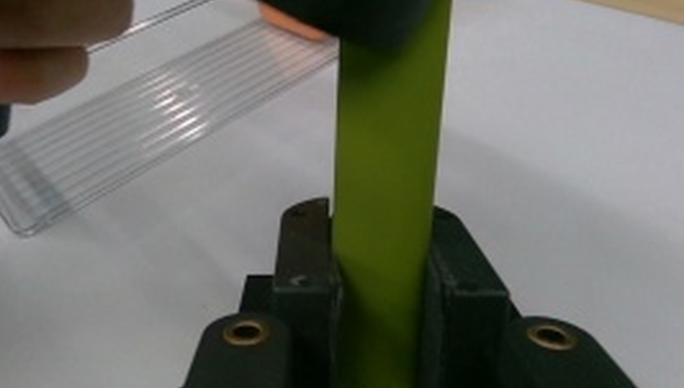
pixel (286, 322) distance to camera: 3 inches.
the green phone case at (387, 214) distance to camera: 3 inches.
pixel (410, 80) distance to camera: 3 inches.
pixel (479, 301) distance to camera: 3 inches.
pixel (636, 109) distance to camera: 12 inches.
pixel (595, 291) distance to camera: 8 inches.
